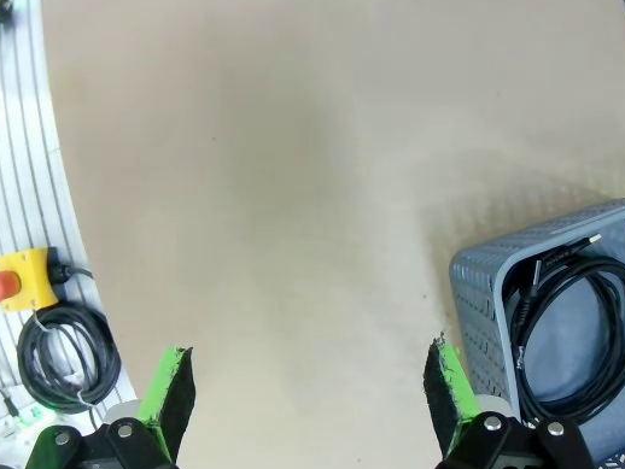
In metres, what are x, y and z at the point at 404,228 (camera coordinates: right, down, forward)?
(0.076, -0.005, 0.356)

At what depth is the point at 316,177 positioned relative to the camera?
1.162ft

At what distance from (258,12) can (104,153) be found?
0.607 ft

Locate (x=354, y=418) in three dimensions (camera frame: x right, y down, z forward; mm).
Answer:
(37, 165, 366)

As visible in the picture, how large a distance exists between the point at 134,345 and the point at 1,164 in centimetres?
36.9

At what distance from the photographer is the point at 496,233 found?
35.5cm

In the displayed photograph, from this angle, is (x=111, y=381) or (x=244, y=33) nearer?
(x=244, y=33)

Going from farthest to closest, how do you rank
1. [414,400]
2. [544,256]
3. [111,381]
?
[111,381] → [414,400] → [544,256]

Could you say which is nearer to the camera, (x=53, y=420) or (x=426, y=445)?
(x=426, y=445)

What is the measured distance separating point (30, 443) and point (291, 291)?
1.348ft

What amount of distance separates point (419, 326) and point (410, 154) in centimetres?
14.5

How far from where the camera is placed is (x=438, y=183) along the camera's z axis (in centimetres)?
35.3

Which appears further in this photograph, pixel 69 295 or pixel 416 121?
pixel 69 295

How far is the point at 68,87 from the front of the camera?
0.352 m

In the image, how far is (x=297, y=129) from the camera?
35.2cm

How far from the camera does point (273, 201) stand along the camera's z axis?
0.356 meters

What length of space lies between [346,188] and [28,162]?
0.446m

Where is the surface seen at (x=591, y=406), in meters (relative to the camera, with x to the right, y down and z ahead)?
(0.270, 0.167, 0.338)

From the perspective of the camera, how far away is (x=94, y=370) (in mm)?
496

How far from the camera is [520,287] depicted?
0.330 m

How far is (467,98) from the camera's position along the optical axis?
1.141 ft

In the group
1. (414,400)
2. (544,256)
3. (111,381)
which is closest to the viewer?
(544,256)

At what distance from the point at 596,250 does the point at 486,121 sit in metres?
0.161
